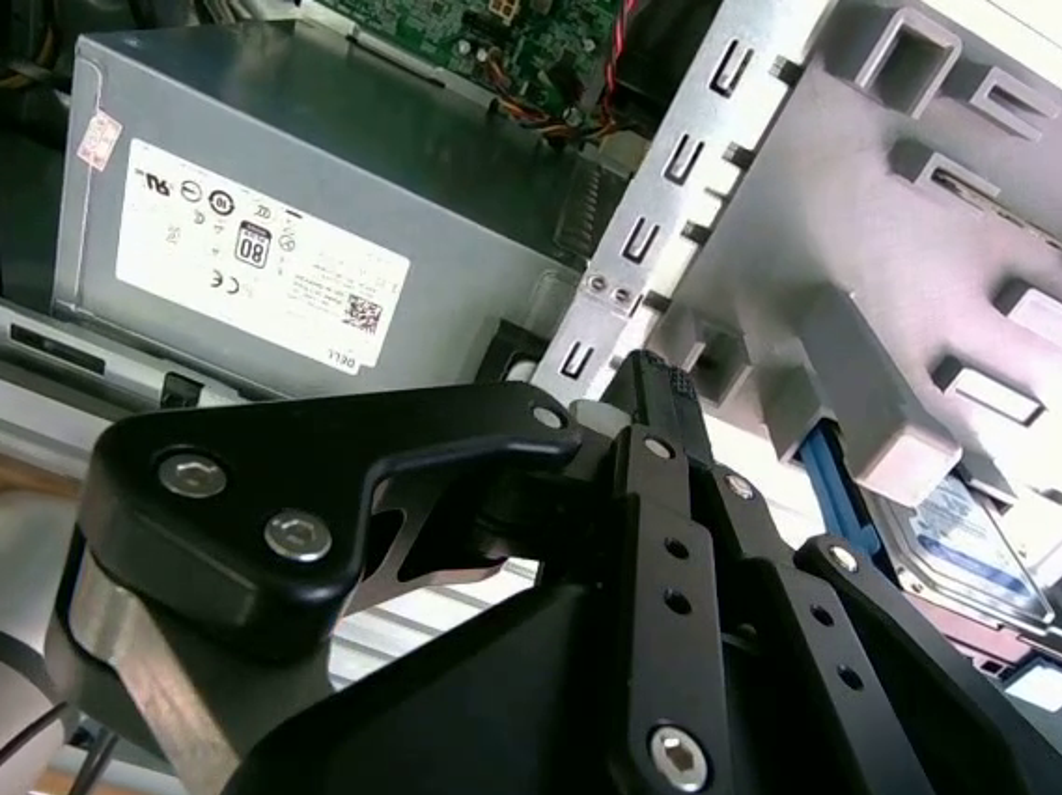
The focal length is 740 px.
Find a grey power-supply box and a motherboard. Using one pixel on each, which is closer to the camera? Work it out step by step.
Grey power-supply box: pixel (295, 219), depth ≈ 20.2 cm
Motherboard: pixel (536, 51), depth ≈ 30.2 cm
Depths: 20.2 < 30.2
Closer to the camera: grey power-supply box
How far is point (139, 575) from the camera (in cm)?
7.3
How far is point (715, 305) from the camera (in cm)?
37.1
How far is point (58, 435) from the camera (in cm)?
43.4
